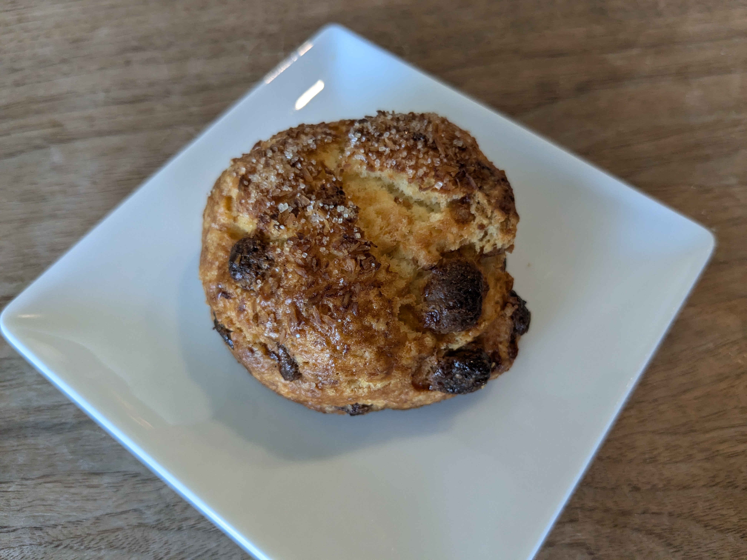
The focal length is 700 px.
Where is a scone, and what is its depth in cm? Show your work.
Position in the image: (365, 263)
Opposite edges: (204, 234), (524, 301)
Size in the image = √((524 − 204)² + (301 − 234)²) = 327 px
Real size ≈ 8.5 cm
Distance = focal length × real size / size in the image = 700 × 8.5 / 327 = 18.2 cm
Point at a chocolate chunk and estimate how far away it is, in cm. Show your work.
Position in the image: (453, 297)
Opposite edges: (441, 332), (467, 261)
Size in the image = √((467 − 441)² + (332 − 261)²) = 76 px
Real size ≈ 1.9 cm
Distance = focal length × real size / size in the image = 700 × 1.9 / 76 = 17.5 cm
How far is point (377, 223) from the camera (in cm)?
17.8
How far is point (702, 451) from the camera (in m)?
0.218
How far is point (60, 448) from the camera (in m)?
0.217
